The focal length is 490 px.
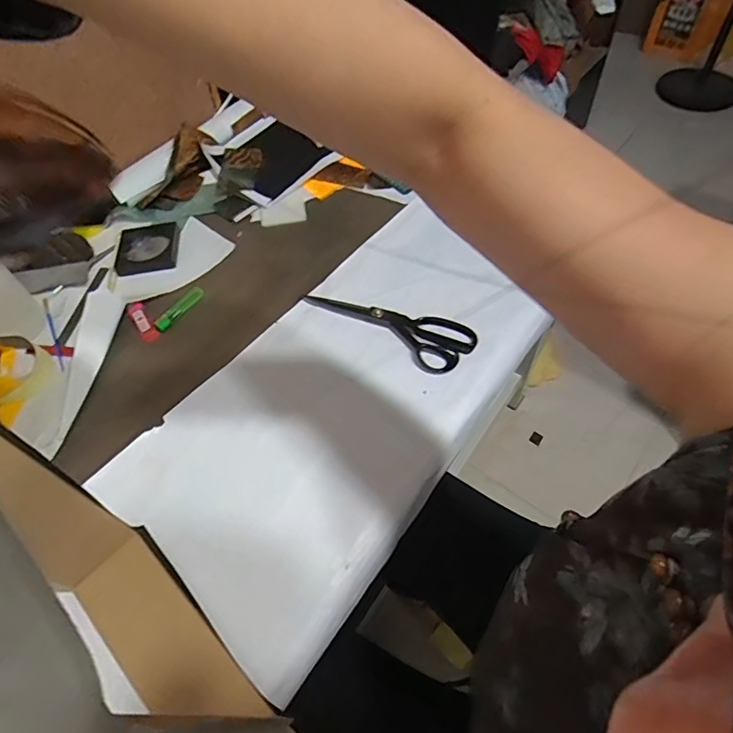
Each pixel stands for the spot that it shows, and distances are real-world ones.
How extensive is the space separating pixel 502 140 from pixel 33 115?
10.83 inches

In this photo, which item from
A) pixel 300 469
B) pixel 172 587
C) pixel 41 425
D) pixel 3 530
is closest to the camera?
pixel 3 530

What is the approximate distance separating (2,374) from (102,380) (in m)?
0.144

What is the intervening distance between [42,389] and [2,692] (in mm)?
547

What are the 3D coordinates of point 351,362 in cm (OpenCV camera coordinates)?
(-1.9, -0.5, 63.5)

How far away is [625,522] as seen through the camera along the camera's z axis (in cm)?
23.3

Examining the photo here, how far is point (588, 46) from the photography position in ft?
4.998

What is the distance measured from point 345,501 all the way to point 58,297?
54.5 cm

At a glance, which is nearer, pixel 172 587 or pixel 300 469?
pixel 172 587

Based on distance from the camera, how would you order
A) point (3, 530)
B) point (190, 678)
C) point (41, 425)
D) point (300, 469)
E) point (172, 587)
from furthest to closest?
point (41, 425) > point (300, 469) > point (172, 587) > point (190, 678) > point (3, 530)

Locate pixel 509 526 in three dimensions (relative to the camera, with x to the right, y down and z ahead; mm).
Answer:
(189, 211, 648)

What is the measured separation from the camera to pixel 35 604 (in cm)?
20.2

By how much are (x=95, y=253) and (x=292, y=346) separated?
0.408m

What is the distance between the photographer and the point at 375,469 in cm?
56.2

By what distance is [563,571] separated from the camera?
262 mm

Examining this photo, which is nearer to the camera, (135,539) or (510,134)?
(510,134)

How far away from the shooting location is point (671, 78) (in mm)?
2171

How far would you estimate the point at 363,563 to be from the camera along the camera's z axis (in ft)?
1.650

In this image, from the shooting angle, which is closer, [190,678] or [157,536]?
[190,678]

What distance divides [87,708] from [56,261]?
760 millimetres

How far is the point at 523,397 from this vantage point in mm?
1385

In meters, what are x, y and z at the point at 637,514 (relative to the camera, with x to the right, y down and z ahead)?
(0.126, 0.068, 0.228)

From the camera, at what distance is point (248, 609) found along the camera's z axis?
0.479 meters
